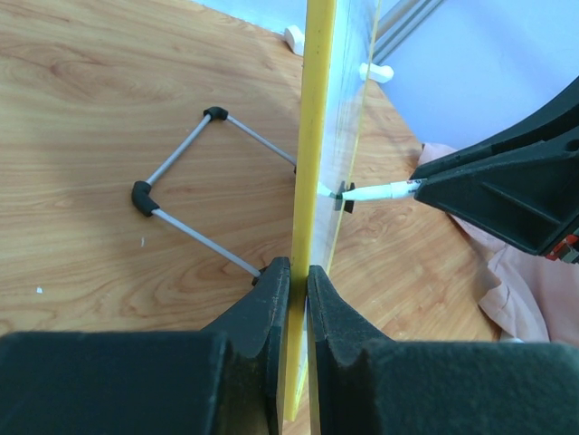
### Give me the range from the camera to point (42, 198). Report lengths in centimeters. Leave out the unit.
21.6

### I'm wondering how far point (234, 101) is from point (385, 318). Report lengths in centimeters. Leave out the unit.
26.3

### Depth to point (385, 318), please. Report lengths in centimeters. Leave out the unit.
36.6

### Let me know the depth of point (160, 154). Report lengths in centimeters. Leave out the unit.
29.4

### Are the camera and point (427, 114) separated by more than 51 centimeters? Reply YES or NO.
YES.

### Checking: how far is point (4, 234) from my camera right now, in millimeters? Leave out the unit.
193

